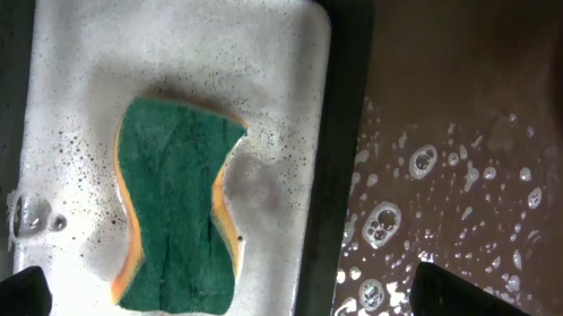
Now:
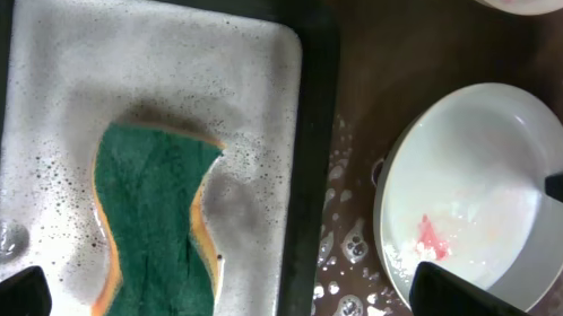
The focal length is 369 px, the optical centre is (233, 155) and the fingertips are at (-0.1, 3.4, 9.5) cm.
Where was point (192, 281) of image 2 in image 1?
[213, 261]
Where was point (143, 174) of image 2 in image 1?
[166, 151]
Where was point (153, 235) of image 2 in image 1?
[175, 213]
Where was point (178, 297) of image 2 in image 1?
[198, 276]
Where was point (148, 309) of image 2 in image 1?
[169, 287]
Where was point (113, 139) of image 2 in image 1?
[137, 114]
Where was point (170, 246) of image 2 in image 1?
[191, 225]
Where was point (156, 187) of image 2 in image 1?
[179, 165]
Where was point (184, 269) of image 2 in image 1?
[206, 248]
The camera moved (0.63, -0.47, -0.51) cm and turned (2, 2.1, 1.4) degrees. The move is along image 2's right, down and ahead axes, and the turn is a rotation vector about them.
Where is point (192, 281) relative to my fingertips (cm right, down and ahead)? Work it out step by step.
Same point in image 1: (213, 261)
Lens distortion: small
With the camera's turn undone = (213, 261) rotated by (-2, -2.1, -1.4) degrees = (202, 276)
Parallax in x = 202 − 192 = 10 px
Pixels from centre = 202 − 233 = -31 px
Depth = (focal length × move right − pixels from centre × move ahead) / parallax = (369 × 0.63 − (-31) × (-0.51)) / 10 = (232.47 − 15.81) / 10 = 216.66 / 10 = 21.7 cm
Right of the camera = (x − centre x) × depth / focal length = (192 − 233) × 21.7 / 369 = -2.4 cm
Down from the camera = (y − centre y) × depth / focal length = (281 − 155) × 21.7 / 369 = 7.4 cm
From the fingertips = (right, down, depth) − fingertips = (-2.4, 7.4, 21.7) − (-0.1, 3.4, 9.5) = (-2.3, 4.0, 12.2) cm
Between the fingers? no
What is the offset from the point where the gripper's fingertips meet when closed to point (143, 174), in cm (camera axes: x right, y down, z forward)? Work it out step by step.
Same point in image 1: (166, 151)
Lens distortion: small
With the camera's turn undone = (166, 151) rotated by (-2, -2.1, -1.4) degrees = (152, 166)
Parallax in x = 152 − 143 = 9 px, too small to triangulate
Depth ≈ 19.6 cm
Right of the camera = (x − centre x) × depth / focal length = (143 − 233) × 19.6 / 369 = -4.8 cm
Down from the camera = (y − centre y) × depth / focal length = (174 − 155) × 19.6 / 369 = 1.0 cm
From the fingertips = (right, down, depth) − fingertips = (-4.8, 1.0, 19.6) − (-0.1, 3.4, 9.5) = (-4.7, -2.4, 10.1) cm
Between the fingers? no
